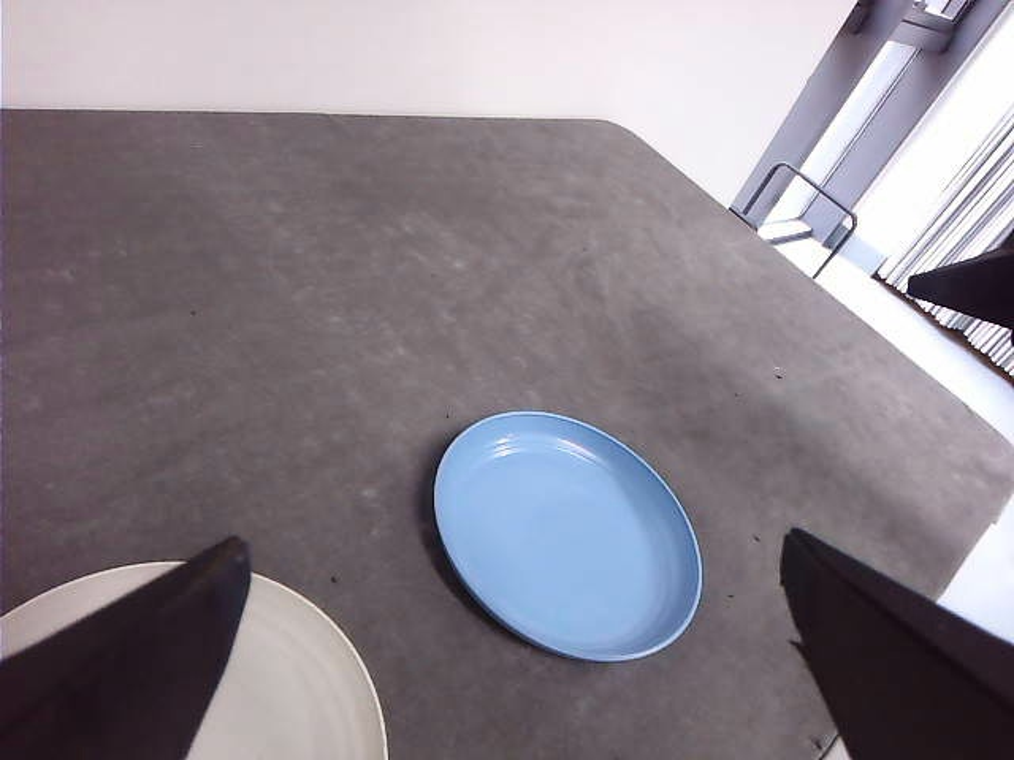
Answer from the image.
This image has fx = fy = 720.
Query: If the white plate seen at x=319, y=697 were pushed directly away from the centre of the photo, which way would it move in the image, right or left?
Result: left
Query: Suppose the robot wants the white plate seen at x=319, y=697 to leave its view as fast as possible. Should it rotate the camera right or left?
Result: right
